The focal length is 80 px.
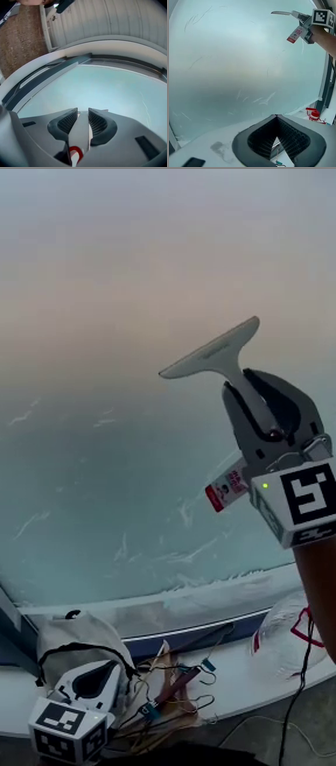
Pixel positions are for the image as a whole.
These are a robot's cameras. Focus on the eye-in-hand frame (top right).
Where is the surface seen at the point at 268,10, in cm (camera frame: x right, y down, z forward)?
(5.9, -39.5, 30.6)

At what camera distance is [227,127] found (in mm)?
382

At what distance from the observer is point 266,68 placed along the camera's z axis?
1.306 feet

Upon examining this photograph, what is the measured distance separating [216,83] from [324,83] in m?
1.39

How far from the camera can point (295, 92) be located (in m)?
0.58

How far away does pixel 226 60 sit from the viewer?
0.31m

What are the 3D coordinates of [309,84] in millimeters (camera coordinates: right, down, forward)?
(614, 24, 683)

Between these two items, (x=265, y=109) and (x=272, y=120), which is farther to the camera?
(x=265, y=109)

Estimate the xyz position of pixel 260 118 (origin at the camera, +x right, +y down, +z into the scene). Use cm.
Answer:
(4.1, 21.9, 46.6)

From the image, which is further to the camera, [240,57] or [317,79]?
[317,79]

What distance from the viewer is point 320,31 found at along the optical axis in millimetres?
179

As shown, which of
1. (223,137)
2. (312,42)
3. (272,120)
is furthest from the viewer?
(223,137)

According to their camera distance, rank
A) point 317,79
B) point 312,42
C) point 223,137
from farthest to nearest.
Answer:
point 317,79 > point 223,137 > point 312,42

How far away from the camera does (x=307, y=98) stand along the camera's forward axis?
73.4 cm

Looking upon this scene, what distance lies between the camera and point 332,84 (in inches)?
50.03

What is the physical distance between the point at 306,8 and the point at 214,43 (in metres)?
0.84

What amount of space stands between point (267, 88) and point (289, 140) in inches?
14.49

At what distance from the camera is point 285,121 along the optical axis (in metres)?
0.08

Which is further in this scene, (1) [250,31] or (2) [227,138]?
(2) [227,138]

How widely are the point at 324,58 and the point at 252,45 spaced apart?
47.75 inches

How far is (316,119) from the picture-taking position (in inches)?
16.53

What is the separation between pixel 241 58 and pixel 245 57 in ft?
0.06

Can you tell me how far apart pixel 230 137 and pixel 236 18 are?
23.13 inches
